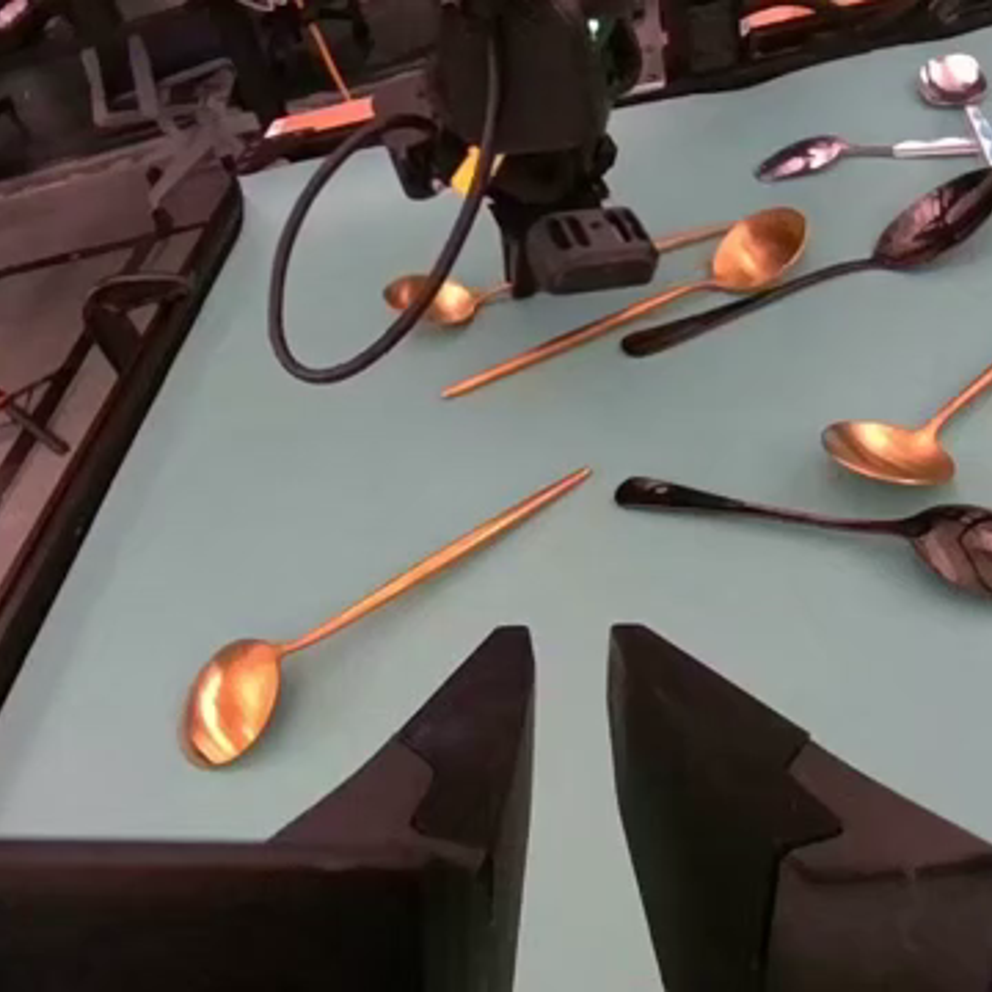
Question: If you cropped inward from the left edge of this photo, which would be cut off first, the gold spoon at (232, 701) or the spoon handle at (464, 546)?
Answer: the gold spoon

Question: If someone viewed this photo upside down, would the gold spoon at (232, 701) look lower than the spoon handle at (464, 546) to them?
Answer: no

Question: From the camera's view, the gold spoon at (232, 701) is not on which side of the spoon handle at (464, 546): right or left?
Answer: right

